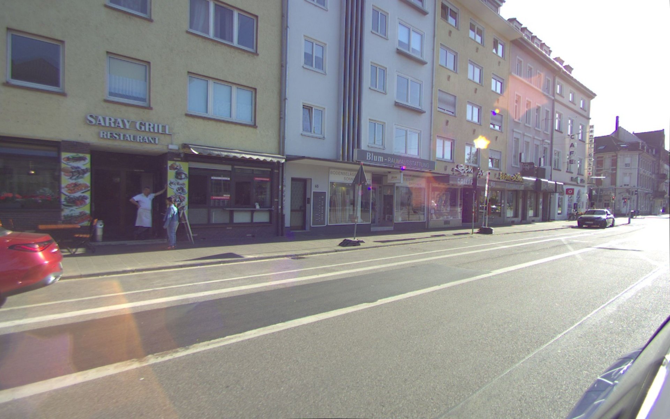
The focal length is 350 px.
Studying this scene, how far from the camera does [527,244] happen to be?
13823 mm

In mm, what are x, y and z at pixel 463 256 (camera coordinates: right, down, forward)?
(4007, 1465, 10439)

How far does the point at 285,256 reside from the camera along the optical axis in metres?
10.3

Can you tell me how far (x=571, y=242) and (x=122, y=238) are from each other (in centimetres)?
1708

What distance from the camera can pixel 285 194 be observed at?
46.7ft

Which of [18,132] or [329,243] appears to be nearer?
[18,132]

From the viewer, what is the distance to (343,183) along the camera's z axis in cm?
1724

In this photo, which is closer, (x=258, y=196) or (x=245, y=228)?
(x=245, y=228)

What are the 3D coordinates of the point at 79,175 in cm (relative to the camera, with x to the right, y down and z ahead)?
(-719, -83, 990)

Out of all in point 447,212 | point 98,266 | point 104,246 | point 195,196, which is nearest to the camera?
point 98,266

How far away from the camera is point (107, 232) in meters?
12.5

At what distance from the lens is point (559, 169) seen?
35174 millimetres

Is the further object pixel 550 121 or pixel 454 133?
pixel 550 121

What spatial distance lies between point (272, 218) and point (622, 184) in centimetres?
7252

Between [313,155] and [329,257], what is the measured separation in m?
6.23

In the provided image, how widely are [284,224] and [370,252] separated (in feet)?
14.8

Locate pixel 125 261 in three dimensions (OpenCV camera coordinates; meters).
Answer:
(-5.03, 1.32, 8.51)

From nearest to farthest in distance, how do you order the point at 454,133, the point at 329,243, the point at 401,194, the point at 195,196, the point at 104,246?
the point at 104,246
the point at 329,243
the point at 195,196
the point at 401,194
the point at 454,133

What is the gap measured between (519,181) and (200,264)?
24340 mm

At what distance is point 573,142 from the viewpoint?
35.8 metres

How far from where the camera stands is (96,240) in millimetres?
10376

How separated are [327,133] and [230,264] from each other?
857 centimetres

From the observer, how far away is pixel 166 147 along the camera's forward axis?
11.4 metres
